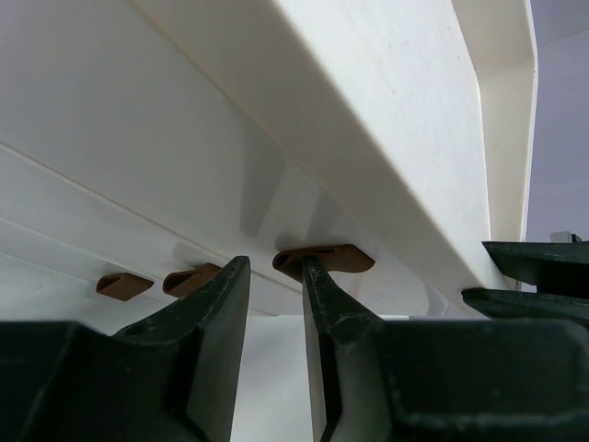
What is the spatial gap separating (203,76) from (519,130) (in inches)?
10.57

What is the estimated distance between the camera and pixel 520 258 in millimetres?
156

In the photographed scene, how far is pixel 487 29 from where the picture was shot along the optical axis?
0.27 m

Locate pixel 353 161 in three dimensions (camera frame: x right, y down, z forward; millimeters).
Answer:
(16, -15, 89)

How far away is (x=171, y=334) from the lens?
70 mm

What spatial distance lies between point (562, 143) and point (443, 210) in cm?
66.8

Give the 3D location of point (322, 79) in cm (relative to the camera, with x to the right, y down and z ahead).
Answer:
(0.7, -2.8, 6.9)

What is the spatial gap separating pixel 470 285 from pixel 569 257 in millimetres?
41

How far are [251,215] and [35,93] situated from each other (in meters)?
0.07

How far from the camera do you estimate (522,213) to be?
22.1cm

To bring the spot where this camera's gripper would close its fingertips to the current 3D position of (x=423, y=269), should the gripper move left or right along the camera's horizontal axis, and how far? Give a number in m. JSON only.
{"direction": "right", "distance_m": 0.059}

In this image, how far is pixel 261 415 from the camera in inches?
14.82

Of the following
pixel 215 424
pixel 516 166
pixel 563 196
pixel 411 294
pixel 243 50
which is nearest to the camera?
pixel 243 50

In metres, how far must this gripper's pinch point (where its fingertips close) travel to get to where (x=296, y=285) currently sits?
0.05

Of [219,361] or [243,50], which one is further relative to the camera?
[219,361]

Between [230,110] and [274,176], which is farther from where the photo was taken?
[274,176]

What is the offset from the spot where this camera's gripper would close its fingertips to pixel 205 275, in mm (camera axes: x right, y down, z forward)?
(-36, 9, 34)

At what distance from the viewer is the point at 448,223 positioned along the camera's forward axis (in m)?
0.12

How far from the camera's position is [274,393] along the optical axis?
396 mm

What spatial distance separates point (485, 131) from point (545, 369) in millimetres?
294

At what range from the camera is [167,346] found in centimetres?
5.2

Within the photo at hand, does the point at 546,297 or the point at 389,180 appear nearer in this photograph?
the point at 389,180

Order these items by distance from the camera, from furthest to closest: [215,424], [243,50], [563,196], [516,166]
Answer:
[563,196] → [516,166] → [215,424] → [243,50]

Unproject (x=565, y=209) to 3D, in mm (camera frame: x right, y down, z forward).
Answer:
(490, -26, 629)

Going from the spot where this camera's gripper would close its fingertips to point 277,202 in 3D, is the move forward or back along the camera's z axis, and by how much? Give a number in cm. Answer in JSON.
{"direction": "back", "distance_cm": 3.6}

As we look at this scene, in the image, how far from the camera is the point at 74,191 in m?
0.13
